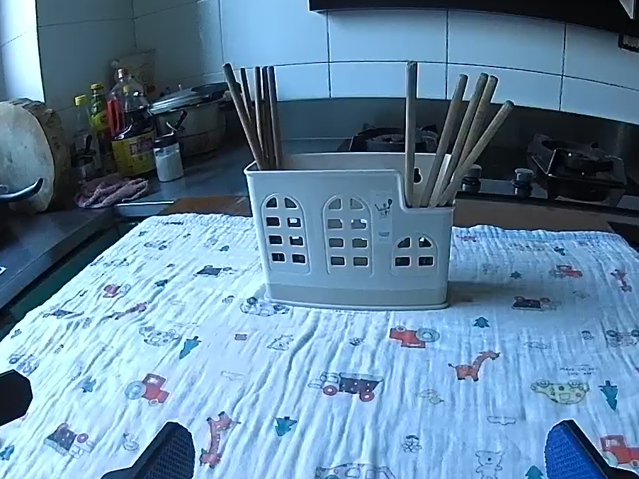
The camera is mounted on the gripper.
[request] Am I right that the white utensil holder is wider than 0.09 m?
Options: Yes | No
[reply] Yes
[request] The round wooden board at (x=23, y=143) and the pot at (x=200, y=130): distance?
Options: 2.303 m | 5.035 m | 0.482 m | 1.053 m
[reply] 0.482 m
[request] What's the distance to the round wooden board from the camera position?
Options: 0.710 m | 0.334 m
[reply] 0.710 m
